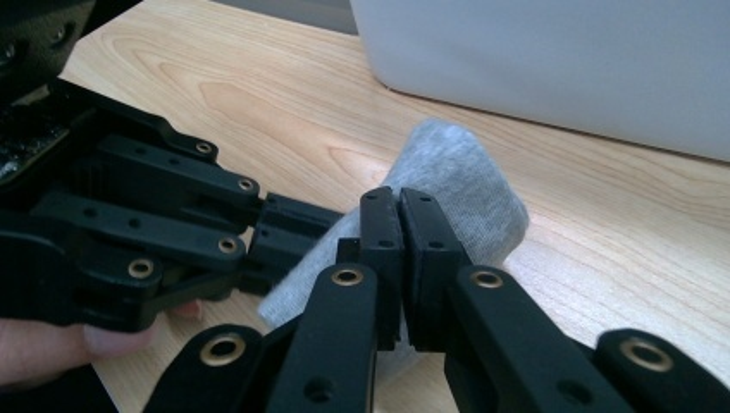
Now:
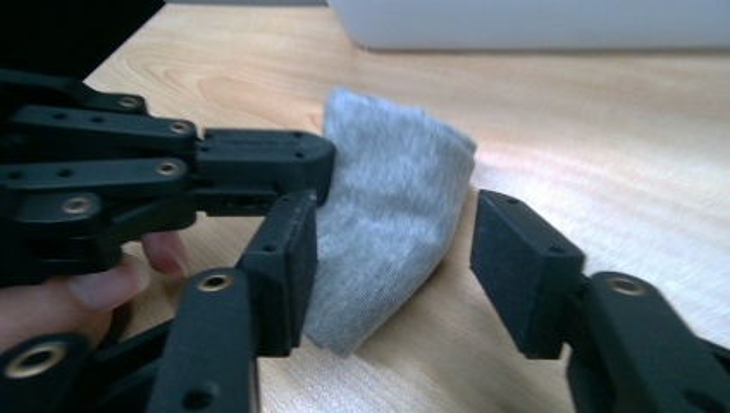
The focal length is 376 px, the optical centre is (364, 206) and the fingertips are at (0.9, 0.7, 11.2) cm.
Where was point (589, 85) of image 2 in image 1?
[607, 171]
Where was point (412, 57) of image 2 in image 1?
[436, 107]
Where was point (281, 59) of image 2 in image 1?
[295, 79]
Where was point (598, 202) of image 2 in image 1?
[616, 288]
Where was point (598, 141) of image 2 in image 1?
[615, 229]
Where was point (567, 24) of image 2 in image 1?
[595, 113]
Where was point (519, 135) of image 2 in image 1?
[541, 208]
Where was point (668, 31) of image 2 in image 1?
[684, 138]
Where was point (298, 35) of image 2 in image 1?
[315, 57]
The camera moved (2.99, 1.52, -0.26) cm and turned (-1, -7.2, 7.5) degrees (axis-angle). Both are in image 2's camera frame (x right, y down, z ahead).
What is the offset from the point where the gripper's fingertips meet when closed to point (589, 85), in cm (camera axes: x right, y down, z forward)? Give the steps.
Match in image 1: (607, 171)
Lens distortion: small
Corrected for the turn = (607, 171) rotated by (1, 7.2, -7.5) degrees = (673, 123)
Disparity in x = 673 - 589 = 84 px
Pixels from centre = 673 - 364 = 309 px
Depth = (focal length · move right - pixels from centre · move ahead) / disparity = (376 · 2.99 - 309 · (-0.26)) / 84 = (1124.24 - (-80.34)) / 84 = 1204.58 / 84 = 14.3 cm
Right of the camera ≈ 8.7 cm
Down from the camera ≈ -4.7 cm
From the fingertips = (right, down, depth) - fingertips = (8.7, -4.7, 14.3) - (0.9, 0.7, 11.2) = (7.8, -5.4, 3.1) cm
Between the fingers? no
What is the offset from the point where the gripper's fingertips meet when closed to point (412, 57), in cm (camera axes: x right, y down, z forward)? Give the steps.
Match in image 1: (436, 107)
Lens distortion: small
Corrected for the turn = (436, 107) rotated by (1, 7.2, -7.5) degrees = (472, 85)
Disparity in x = 472 - 412 = 60 px
Pixels from centre = 472 - 364 = 108 px
Depth = (focal length · move right - pixels from centre · move ahead) / disparity = (376 · 2.99 - 108 · (-0.26)) / 60 = (1124.24 - (-28.08)) / 60 = 1152.32 / 60 = 19.2 cm
Right of the camera = (x - centre x) · depth / focal length = (412 - 364) · 19.2 / 376 = 2.5 cm
Down from the camera = (y - centre y) · depth / focal length = (57 - 206) · 19.2 / 376 = -7.6 cm
From the fingertips = (right, down, depth) - fingertips = (2.5, -7.6, 19.2) - (0.9, 0.7, 11.2) = (1.6, -8.3, 8.0) cm
Between the fingers? no
